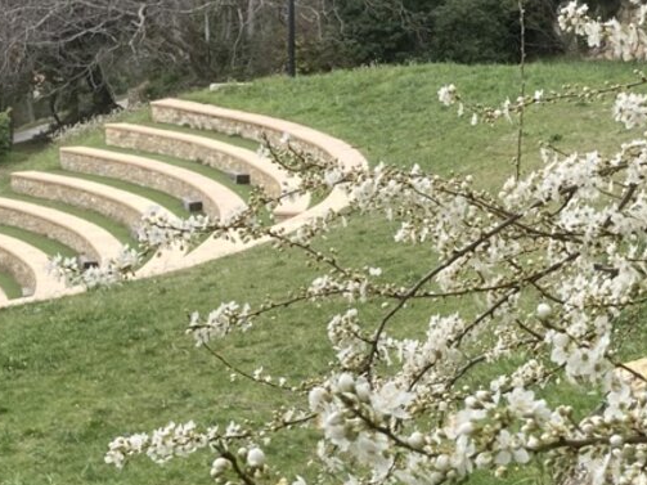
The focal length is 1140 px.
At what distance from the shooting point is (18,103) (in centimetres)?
3484

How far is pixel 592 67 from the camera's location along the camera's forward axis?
17.4 m

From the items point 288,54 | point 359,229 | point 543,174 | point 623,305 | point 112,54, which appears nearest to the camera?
point 623,305

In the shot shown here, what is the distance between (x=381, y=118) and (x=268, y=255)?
17.4 ft

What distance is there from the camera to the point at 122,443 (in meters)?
2.19

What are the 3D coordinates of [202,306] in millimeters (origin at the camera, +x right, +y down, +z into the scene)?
(-1032, 561, 10012)

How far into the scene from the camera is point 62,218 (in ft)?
51.4

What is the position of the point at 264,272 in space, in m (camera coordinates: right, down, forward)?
(-0.53, 0.28, 10.62)

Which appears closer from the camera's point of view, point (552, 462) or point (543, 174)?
point (552, 462)

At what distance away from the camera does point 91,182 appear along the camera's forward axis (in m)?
17.3

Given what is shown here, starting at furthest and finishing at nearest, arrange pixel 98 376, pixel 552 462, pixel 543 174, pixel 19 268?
1. pixel 19 268
2. pixel 98 376
3. pixel 543 174
4. pixel 552 462

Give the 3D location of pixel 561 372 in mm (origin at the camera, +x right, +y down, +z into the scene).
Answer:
(640, 350, 3005)

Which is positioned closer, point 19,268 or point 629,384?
point 629,384

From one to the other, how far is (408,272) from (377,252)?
104 cm

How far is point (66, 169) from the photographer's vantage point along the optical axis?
19.0m

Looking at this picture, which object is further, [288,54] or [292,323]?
[288,54]

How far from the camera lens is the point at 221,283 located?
10649mm

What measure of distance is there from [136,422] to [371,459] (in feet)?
22.4

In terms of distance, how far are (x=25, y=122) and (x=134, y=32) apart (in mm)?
10923

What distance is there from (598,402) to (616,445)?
3.58 metres

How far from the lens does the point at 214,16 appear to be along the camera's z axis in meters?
25.3

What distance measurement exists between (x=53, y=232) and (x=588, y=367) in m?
14.7

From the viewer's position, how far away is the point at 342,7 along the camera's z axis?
24.2 m
